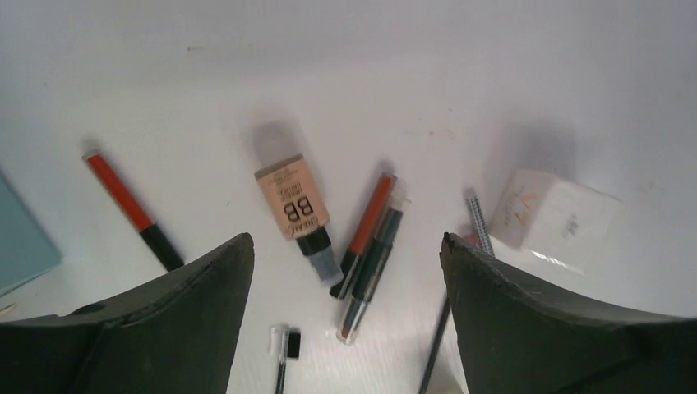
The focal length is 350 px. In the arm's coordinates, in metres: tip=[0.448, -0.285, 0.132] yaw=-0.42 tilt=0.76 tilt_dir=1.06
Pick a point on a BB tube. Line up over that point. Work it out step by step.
BB tube: at (293, 203)
Where the gripper would land: (335, 202)
Offset right in the picture ≈ -0.029 m
Offset up in the picture ≈ 0.004 m
Picture right, in the arm's axes = (cos(yaw), sin(yaw)) = (cos(-0.42), sin(-0.42)) = (0.913, -0.408)
Picture up, in the arm's axes = (-sin(yaw), cos(yaw)) = (0.408, 0.913)
Move = offset right × picture right + offset up × picture up = -0.029 × (0.913, -0.408) + 0.004 × (0.408, 0.913) = (-0.025, 0.015) m
Target = tip + move = (0.448, -0.285) + (-0.025, 0.015) = (0.423, -0.270) m
Distance to move = √((-0.025)² + 0.015²) = 0.029 m
Already lined up (within 0.02 m)? 0.029 ≥ 0.02, so no
